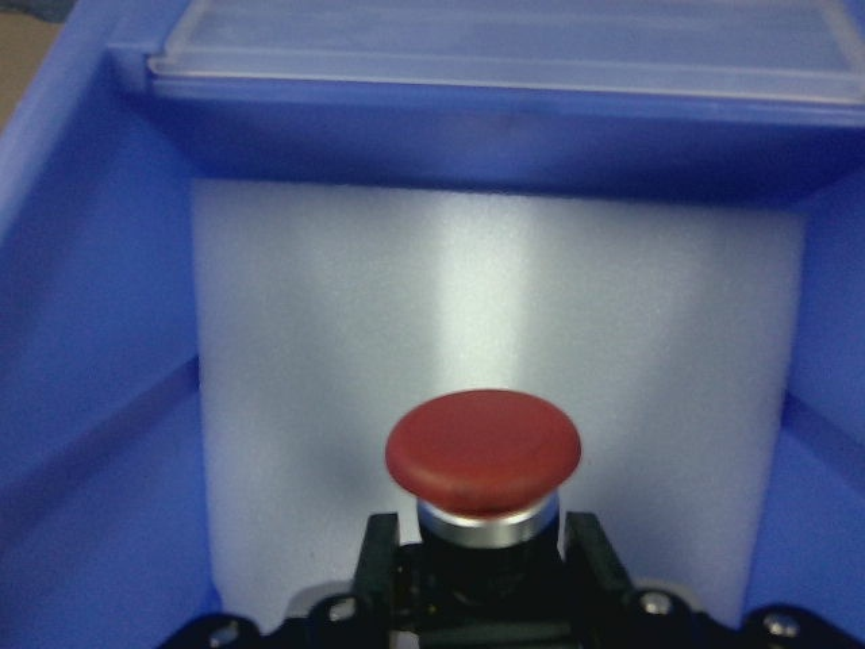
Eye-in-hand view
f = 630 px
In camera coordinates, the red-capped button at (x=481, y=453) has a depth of twelve centimetres.
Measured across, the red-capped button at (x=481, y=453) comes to four centimetres.
